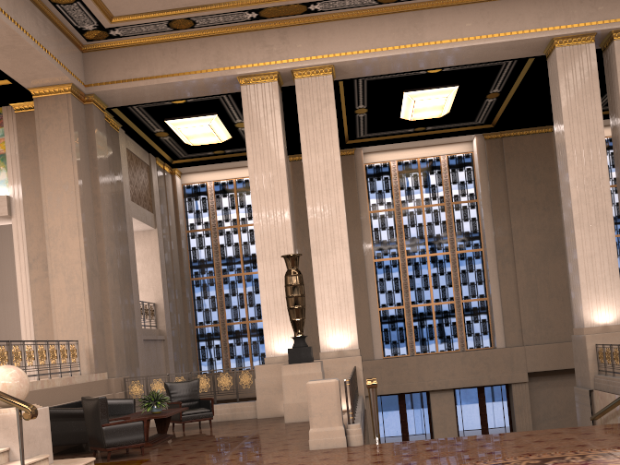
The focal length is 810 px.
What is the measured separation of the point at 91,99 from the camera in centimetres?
1573

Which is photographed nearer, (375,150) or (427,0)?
(427,0)

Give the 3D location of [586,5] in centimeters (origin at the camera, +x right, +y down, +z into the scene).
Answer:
(493, -402, 1512)

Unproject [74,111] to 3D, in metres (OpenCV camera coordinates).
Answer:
(-4.30, -2.19, 15.12)

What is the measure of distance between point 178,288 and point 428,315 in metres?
6.78

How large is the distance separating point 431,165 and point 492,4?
7.66m

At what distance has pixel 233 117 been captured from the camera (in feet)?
61.4

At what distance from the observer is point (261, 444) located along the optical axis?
10.5 metres

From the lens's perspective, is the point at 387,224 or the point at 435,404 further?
the point at 387,224

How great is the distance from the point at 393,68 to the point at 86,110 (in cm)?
590

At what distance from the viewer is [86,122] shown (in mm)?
15696

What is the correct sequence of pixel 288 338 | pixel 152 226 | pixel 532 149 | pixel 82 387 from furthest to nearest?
pixel 532 149
pixel 152 226
pixel 288 338
pixel 82 387

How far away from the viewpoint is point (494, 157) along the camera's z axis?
2183cm

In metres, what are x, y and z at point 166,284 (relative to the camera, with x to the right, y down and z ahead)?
(-3.62, 1.32, 20.47)

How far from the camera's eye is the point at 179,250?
72.4 ft

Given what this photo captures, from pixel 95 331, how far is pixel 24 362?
9.22ft

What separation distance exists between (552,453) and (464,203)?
15.2 m

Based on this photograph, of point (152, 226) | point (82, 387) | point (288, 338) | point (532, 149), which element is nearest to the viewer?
point (82, 387)

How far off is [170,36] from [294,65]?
240 centimetres

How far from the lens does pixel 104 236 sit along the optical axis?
50.5ft

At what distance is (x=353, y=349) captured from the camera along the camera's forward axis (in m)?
14.8

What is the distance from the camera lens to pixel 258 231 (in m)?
15.2

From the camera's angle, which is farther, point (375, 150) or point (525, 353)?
point (375, 150)
